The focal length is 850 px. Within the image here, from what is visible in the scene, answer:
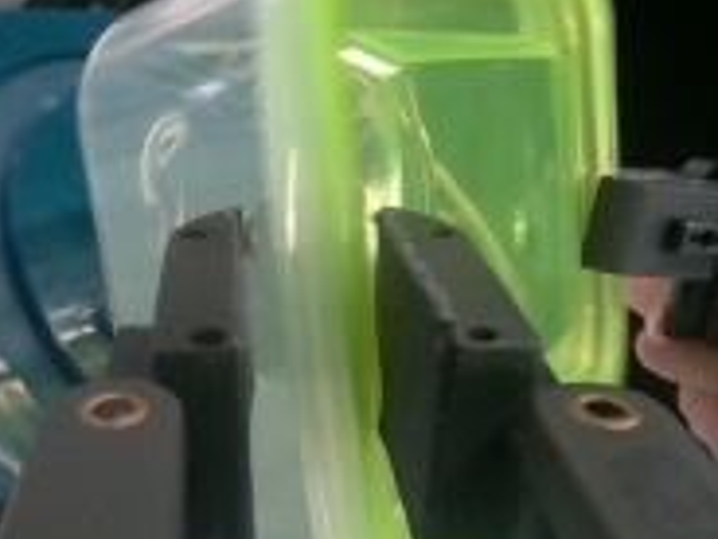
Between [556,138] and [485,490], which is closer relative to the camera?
[485,490]

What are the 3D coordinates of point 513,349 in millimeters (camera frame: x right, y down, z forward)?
(15, 8, 85)

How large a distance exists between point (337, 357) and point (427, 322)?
1.8 cm

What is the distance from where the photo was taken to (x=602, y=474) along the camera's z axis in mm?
71

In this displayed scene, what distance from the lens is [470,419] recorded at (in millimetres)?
86

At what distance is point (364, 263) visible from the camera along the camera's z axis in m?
0.110

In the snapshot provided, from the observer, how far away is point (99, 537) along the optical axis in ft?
0.190

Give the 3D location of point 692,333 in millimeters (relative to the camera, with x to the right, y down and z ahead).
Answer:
(103, 20, 277)

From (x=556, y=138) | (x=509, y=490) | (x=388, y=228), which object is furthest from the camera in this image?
(x=556, y=138)

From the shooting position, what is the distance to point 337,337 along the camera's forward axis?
105mm

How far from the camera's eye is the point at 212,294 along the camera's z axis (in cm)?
9.3

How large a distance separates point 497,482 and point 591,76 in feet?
0.496

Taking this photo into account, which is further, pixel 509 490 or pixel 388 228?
pixel 388 228

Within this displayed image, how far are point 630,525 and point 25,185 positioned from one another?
137 millimetres

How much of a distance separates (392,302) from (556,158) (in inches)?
4.87

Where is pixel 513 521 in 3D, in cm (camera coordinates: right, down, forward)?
(1.5, 2.5, 8.6)

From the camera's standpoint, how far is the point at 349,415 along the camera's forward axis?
10.7 cm

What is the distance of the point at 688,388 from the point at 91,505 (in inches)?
10.51

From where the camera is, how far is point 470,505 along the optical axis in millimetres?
89

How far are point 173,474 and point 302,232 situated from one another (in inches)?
1.74

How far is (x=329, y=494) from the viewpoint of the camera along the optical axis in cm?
10.9

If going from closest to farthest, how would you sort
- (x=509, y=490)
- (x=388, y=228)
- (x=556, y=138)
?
(x=509, y=490) < (x=388, y=228) < (x=556, y=138)
